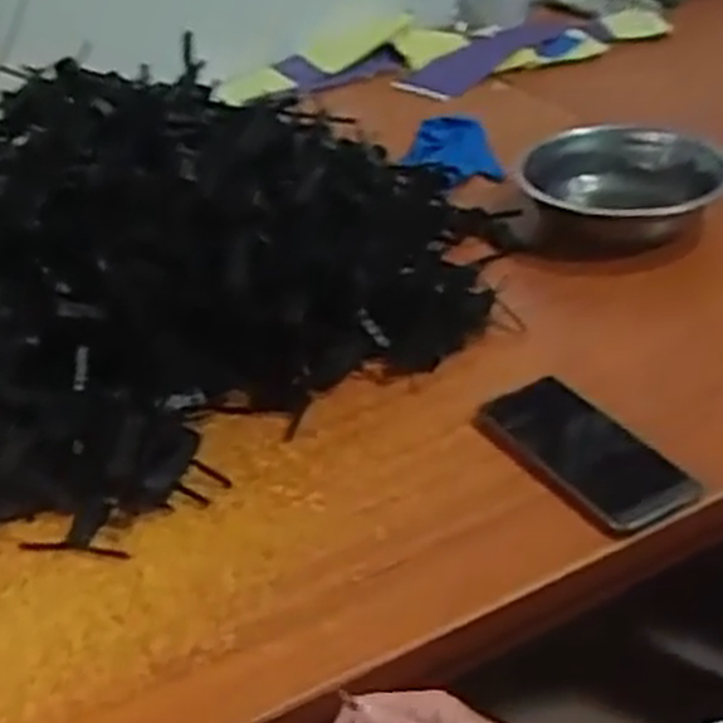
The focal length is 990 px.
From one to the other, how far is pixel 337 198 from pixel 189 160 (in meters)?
0.150

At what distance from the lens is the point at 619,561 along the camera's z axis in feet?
2.155

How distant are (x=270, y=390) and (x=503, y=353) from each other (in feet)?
0.631

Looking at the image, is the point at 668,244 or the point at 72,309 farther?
the point at 668,244

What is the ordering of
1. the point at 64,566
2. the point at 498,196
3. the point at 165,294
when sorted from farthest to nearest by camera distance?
1. the point at 498,196
2. the point at 165,294
3. the point at 64,566

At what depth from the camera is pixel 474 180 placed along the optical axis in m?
1.067

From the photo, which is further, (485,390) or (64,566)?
(485,390)

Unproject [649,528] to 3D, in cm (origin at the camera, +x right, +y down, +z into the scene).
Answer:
(18.8, 11.0, 65.8)

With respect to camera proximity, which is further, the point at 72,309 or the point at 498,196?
the point at 498,196

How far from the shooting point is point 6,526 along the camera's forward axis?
70.0 cm

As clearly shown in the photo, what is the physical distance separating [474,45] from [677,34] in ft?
0.849

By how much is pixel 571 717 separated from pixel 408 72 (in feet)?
2.749

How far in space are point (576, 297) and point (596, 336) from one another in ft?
0.314

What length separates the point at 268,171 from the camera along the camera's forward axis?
80.1 cm

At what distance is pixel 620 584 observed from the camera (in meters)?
0.681

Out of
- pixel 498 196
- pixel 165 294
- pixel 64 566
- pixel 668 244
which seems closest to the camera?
pixel 64 566

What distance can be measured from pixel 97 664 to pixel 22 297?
0.958ft

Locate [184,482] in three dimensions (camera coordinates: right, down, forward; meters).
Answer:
(-0.132, 0.090, 0.728)

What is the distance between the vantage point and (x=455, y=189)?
3.430 feet

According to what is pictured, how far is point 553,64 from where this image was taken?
50.98 inches

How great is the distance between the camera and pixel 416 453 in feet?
2.457

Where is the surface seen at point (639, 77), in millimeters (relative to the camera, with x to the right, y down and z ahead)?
(359, -368, 1320)

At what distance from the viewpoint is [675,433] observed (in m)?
0.760
